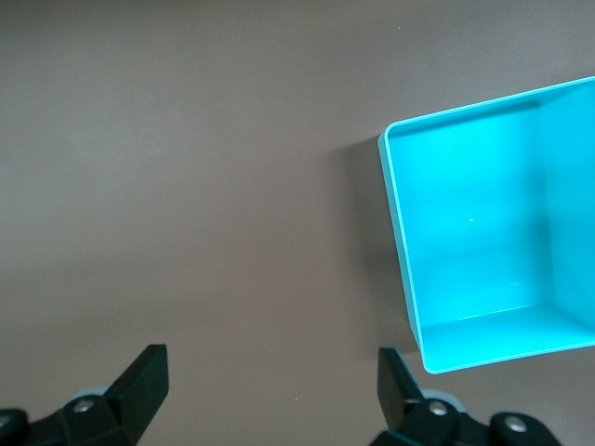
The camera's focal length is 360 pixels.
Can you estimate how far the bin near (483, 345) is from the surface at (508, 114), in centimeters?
approx. 31.5 centimeters

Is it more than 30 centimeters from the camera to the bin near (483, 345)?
yes

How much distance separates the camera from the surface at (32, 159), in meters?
approx. 0.517 meters

